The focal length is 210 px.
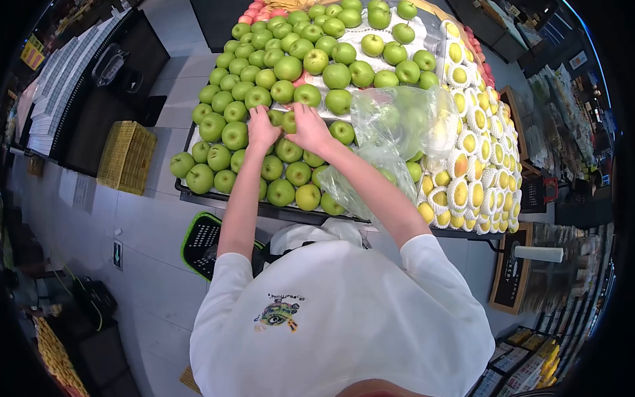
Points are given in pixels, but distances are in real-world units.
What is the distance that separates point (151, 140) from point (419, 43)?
2031 mm

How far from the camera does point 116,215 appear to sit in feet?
4.089

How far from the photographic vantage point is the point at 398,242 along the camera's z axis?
1.256 feet

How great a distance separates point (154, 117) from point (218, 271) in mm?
1983

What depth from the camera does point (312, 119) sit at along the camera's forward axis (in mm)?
450

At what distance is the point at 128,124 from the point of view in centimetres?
111.1

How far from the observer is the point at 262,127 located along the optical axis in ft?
1.601

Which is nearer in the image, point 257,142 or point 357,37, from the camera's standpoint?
point 257,142

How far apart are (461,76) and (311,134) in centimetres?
54.4

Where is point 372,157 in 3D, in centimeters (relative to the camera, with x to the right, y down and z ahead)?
(13.5, -10.0, 49.8)

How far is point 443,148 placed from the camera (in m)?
0.425

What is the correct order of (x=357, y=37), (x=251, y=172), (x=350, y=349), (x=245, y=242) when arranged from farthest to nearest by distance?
(x=357, y=37), (x=251, y=172), (x=245, y=242), (x=350, y=349)

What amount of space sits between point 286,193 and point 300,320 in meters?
0.373

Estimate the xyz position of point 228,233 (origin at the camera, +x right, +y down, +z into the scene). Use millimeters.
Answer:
(-183, 73, 401)

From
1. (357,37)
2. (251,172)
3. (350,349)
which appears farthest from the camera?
(357,37)

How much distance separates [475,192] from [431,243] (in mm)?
409

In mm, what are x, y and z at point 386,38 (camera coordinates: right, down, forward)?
(234, -520, 511)

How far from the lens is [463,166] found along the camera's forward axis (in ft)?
1.814

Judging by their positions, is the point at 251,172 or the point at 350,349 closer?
the point at 350,349

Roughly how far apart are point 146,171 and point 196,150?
1391mm

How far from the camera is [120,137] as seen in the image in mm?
1086

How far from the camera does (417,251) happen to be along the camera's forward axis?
1.067ft

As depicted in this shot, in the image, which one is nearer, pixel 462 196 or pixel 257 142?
pixel 257 142
